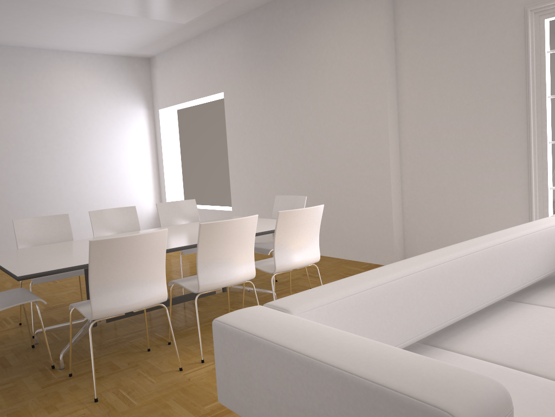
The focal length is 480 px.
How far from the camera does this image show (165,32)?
25.8ft

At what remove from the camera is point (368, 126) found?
5590 mm

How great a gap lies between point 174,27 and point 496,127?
5236 mm

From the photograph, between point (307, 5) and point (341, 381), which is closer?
point (341, 381)

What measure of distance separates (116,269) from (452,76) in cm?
384

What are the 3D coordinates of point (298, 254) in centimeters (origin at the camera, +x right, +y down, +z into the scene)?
(16, 43, 371)

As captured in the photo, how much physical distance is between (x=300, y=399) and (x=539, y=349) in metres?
1.16

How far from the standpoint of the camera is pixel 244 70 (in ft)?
23.9

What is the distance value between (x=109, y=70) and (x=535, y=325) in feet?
28.9

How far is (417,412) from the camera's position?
87 centimetres

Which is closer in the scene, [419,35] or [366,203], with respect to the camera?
[419,35]

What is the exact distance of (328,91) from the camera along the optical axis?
6.01 m

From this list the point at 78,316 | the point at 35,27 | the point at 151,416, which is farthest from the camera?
the point at 35,27

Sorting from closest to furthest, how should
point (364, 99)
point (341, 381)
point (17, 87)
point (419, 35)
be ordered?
point (341, 381) → point (419, 35) → point (364, 99) → point (17, 87)

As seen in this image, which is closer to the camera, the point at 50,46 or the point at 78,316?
the point at 78,316

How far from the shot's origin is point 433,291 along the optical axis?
6.07 ft

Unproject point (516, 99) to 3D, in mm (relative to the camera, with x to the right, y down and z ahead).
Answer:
(2217, -920, 4461)

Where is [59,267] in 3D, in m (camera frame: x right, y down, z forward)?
(-1.36, 0.43, 3.00)

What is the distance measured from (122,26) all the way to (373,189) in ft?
15.3

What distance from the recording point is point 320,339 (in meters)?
1.18

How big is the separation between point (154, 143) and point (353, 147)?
5.25 meters

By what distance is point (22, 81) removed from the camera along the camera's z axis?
819cm

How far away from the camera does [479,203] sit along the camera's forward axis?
4831 mm
